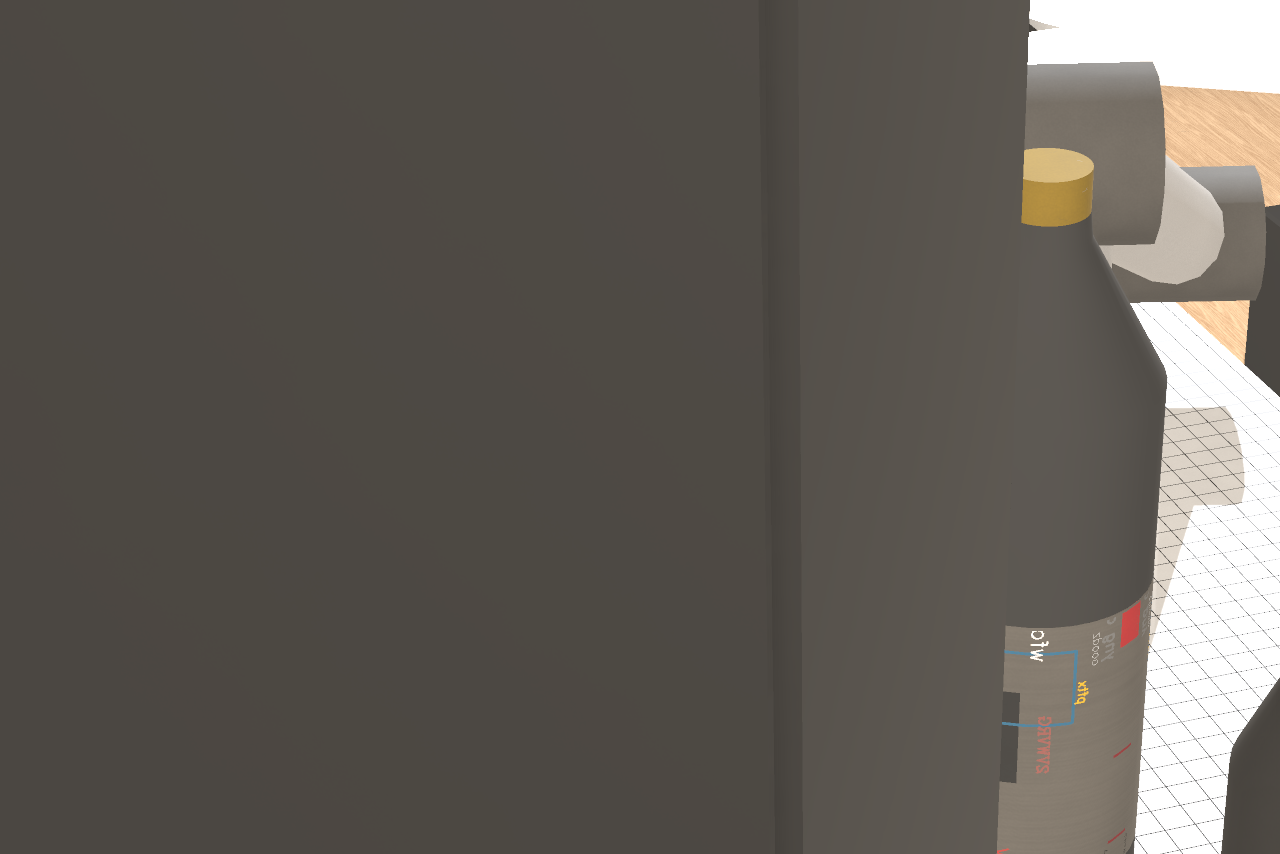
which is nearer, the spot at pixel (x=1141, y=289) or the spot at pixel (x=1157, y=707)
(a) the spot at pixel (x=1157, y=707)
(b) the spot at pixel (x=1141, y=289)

a

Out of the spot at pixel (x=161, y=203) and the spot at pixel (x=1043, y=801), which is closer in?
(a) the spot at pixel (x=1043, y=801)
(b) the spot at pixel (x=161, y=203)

b

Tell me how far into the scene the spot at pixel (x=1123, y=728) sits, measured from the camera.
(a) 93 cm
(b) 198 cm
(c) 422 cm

a

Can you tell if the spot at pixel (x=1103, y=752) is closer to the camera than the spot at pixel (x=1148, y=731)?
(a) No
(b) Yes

b

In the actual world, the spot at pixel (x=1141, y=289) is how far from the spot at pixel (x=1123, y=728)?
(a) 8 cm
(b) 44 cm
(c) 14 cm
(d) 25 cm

b

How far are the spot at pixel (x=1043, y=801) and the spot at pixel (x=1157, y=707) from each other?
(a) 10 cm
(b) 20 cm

b

